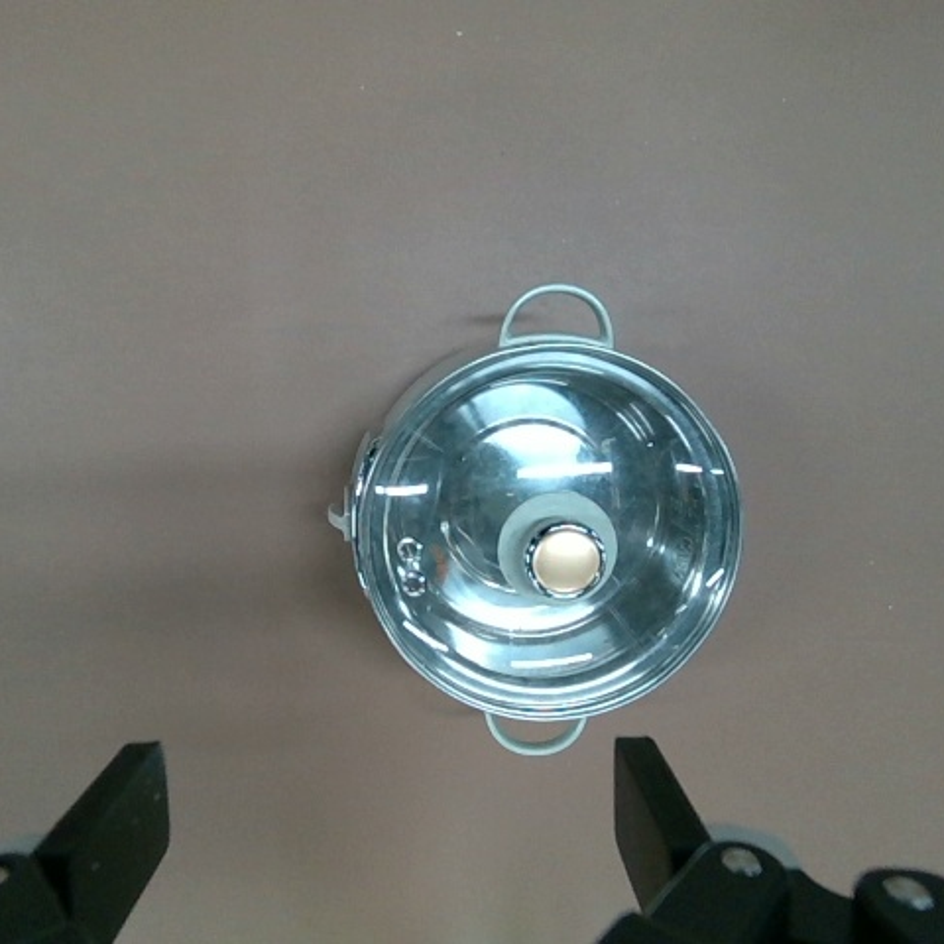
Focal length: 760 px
> Work out how far left or right the steel pot @ (x=545, y=541) is from the claw.
(A) left: 69mm (B) right: 69mm
(B)
> How far forward until the jaws are level with the steel pot @ (x=545, y=541)?
(A) 441mm (B) 248mm (C) 139mm (D) 78mm
(B)
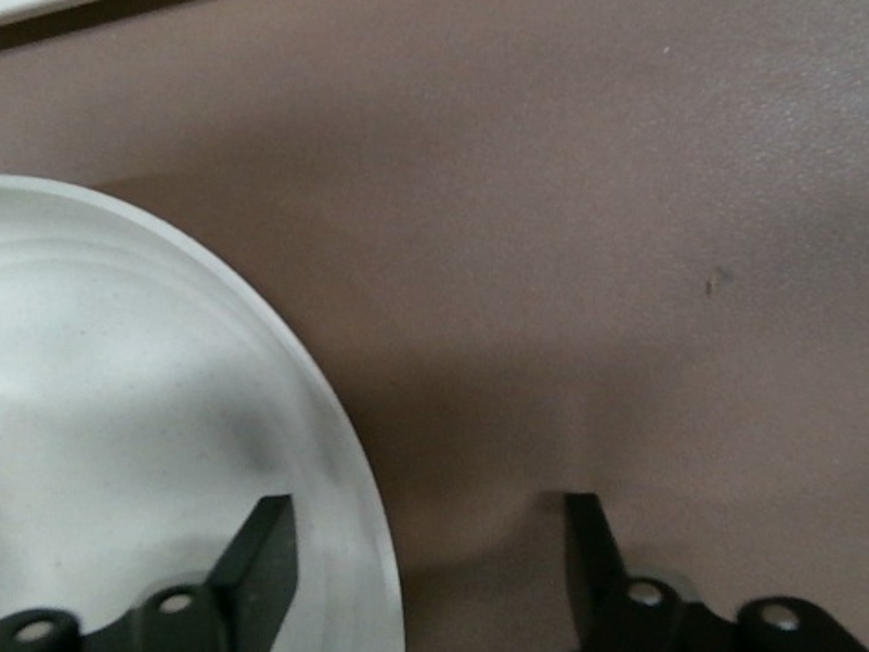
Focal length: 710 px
> Work out how far left or right the plate @ (x=70, y=411) is from the claw.
(A) left: 88mm (B) right: 88mm
(A)
> How far forward until the jaws are level with the plate @ (x=70, y=411)?
11mm.
